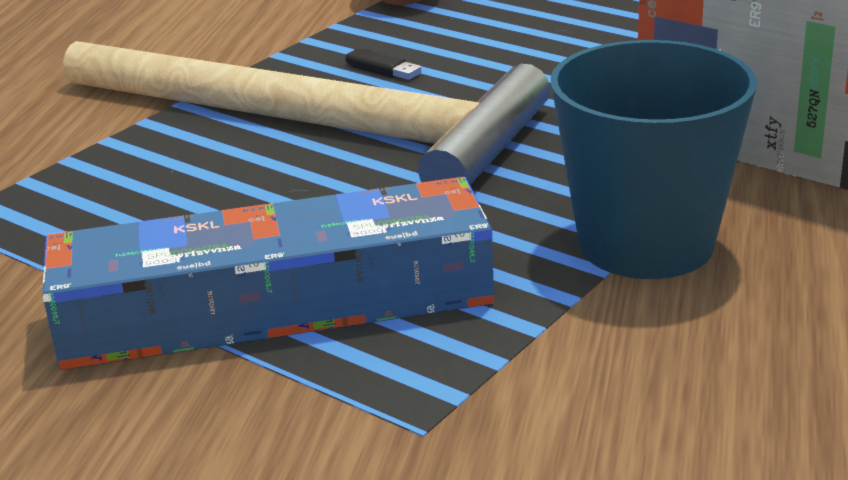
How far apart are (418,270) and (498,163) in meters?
0.145

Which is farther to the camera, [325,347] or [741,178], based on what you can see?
[741,178]

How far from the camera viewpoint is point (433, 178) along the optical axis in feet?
2.188

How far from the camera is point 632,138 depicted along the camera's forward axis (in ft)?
1.816

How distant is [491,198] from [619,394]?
0.166 metres

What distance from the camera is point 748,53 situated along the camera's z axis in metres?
0.659

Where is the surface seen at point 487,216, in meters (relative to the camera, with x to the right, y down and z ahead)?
(0.030, -0.011, 0.653)

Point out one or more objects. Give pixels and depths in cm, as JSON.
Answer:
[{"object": "hammer", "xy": [330, 102], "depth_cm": 72.8}, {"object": "cup", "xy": [650, 166], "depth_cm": 56.0}]

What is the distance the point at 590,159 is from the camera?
0.572 metres

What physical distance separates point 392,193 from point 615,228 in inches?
3.83

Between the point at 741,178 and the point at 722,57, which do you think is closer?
the point at 722,57

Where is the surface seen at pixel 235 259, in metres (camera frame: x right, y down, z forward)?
(-0.076, 0.008, 0.555)

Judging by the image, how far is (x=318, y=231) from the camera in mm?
572

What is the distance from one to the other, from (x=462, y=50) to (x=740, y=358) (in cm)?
34.3

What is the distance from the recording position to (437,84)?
0.789 m

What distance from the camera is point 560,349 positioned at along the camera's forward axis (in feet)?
1.829

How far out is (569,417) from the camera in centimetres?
51.9

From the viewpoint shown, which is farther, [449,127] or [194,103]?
[194,103]
